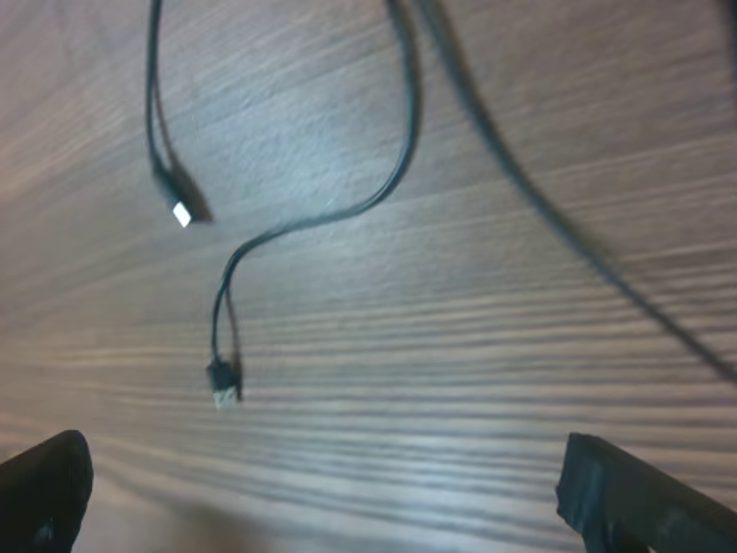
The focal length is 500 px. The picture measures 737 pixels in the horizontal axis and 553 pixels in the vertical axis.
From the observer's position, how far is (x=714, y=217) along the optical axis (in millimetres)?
174

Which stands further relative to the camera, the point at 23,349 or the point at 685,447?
the point at 23,349

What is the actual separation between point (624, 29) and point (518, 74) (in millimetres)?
36

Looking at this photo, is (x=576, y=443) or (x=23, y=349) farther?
(x=23, y=349)

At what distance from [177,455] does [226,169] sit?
209 millimetres

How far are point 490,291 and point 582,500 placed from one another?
12.8cm

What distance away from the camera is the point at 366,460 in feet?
0.868

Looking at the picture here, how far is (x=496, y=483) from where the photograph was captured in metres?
0.232

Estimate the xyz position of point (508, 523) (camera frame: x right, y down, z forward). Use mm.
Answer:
(64, 113, 233)

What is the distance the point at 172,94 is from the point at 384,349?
18.7cm

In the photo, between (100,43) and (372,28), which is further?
(100,43)

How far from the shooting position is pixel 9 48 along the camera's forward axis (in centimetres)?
34.4

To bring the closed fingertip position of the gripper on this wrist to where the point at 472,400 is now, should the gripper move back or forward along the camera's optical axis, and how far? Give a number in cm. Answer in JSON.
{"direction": "forward", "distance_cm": 13.4}

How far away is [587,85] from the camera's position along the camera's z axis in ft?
0.600

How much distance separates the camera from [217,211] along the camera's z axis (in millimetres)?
278

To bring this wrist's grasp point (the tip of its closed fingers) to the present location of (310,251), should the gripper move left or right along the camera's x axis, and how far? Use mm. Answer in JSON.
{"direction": "left", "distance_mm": 23}

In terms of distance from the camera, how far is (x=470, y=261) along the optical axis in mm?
216

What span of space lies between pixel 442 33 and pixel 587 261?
0.350ft

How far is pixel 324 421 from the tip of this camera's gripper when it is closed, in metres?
0.184

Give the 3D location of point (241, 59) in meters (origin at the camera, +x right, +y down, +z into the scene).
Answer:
(-0.065, -0.111, 0.250)

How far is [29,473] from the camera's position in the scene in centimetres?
7.1

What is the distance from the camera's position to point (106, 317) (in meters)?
0.351

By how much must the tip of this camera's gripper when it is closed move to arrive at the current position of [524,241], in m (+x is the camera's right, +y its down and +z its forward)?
(0.069, -0.049, 0.110)

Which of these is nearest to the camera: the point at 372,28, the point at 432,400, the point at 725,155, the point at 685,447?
the point at 725,155

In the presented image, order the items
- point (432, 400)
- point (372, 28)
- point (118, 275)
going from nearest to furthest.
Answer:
1. point (372, 28)
2. point (432, 400)
3. point (118, 275)

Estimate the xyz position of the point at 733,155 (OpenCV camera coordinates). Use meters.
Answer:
(0.117, -0.039, 0.168)

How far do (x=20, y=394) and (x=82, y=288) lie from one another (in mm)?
173
